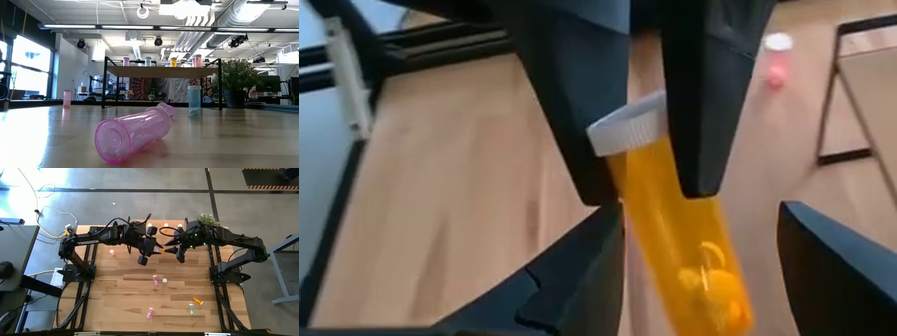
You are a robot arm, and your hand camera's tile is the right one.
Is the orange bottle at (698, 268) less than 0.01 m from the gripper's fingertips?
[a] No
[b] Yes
[a]
